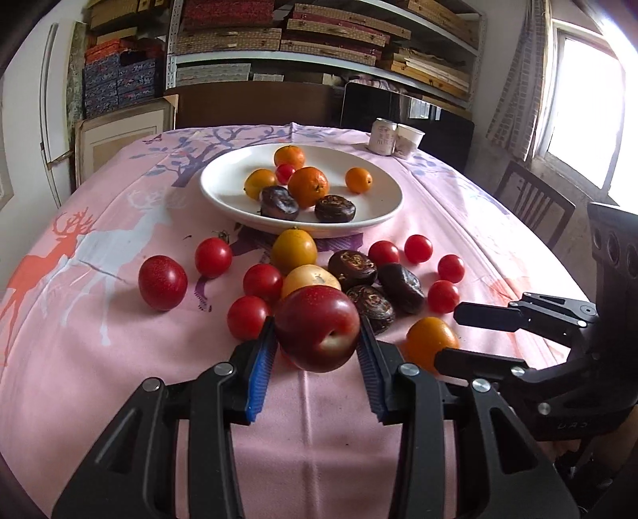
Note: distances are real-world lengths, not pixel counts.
[INFO] dist the point at (202, 77) to the point at (393, 174): 116.4 centimetres.
[INFO] closer to camera (the point at (417, 70) vs the point at (393, 174)): The point at (393, 174).
[INFO] the point at (202, 77) distance from viewpoint: 89.9 centimetres.
[INFO] measured depth of the point at (316, 68): 106.6 centimetres.
[INFO] depth reading for the point at (314, 199): 26.5 centimetres.
[INFO] more distant: the point at (270, 87) or the point at (508, 292): The point at (270, 87).
[INFO] distance between the point at (417, 70) and the point at (270, 87): 86.4 centimetres.
[INFO] point-to-point distance the point at (508, 292)–the point at (316, 68): 142.5 centimetres.
